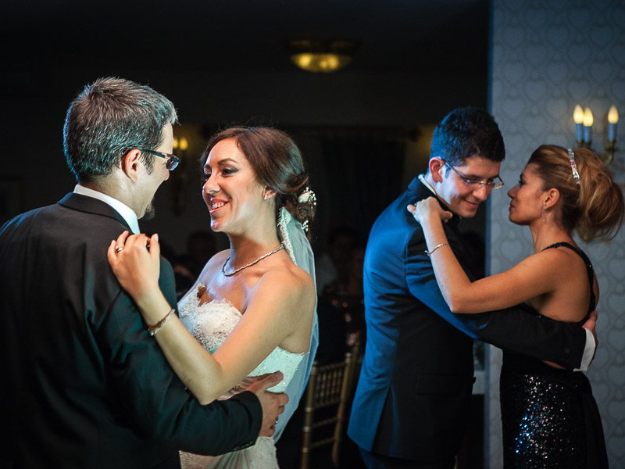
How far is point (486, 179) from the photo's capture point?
263 cm

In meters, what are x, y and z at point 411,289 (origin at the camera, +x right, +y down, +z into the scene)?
(0.36, 0.20, 2.51)

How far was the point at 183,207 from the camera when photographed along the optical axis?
8.10m

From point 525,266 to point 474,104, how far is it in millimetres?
5929

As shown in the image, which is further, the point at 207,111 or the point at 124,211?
the point at 207,111

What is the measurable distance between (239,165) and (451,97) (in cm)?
616

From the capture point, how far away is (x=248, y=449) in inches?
83.3

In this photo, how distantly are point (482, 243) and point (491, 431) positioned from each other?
8.21 feet

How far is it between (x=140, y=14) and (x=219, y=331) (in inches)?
161

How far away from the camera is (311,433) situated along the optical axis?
3714 mm

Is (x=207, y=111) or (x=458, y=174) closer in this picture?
(x=458, y=174)

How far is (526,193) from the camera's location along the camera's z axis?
2562mm

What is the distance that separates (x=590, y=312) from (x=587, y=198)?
424 mm

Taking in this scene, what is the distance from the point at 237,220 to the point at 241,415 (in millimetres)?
700

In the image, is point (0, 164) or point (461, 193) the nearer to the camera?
point (461, 193)

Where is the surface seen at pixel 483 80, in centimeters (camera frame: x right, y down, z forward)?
(198, -178, 790)

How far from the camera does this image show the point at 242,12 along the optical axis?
527cm

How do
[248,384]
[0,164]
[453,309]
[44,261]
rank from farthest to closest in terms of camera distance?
1. [0,164]
2. [453,309]
3. [248,384]
4. [44,261]

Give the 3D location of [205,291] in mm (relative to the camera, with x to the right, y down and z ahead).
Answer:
(-377, 201, 2363)

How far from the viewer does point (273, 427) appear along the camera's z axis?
1912 mm

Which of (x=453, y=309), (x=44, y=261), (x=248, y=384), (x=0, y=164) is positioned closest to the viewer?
(x=44, y=261)

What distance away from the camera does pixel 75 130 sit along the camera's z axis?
1.58 m

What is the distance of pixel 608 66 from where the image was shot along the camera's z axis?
4318 mm
